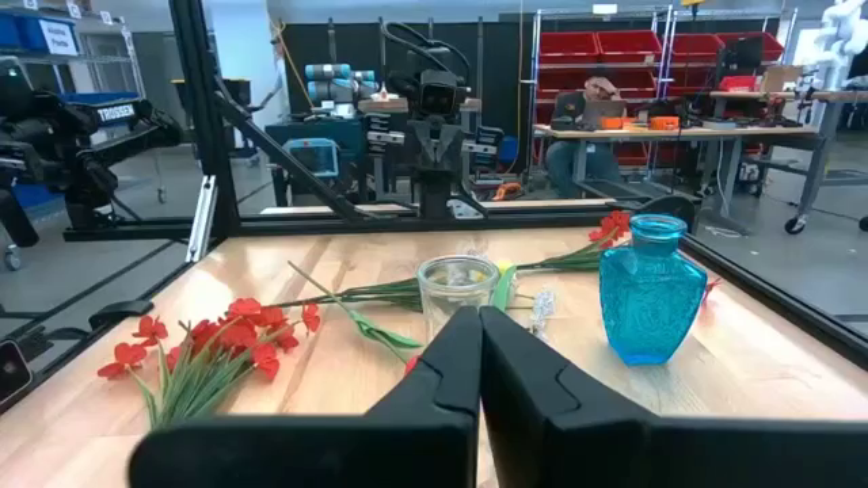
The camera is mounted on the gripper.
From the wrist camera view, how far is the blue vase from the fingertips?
29.4 centimeters, roughly.
